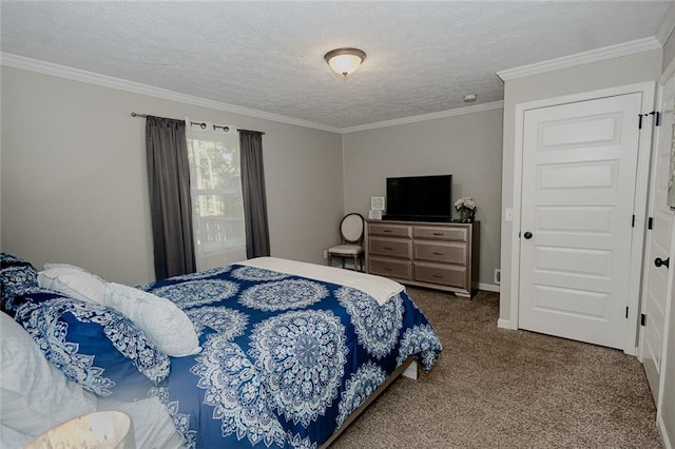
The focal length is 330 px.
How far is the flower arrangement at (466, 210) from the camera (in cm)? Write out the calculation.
Edge pixels: (465, 196), (465, 223)
Actual size ≈ 33.4 cm
Size in pixels = 223 - 196 = 27 px
Depth = focal length · actual size / size in pixels = 330 · 33.4 / 27 = 408.2 cm
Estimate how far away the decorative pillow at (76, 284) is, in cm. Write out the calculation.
Edge pixels: (39, 272), (104, 294)
Actual size ≈ 33.9 cm
Size in pixels = √((104 - 39)² + (294 - 272)²) = 69 px
Depth = focal length · actual size / size in pixels = 330 · 33.9 / 69 = 162.1 cm
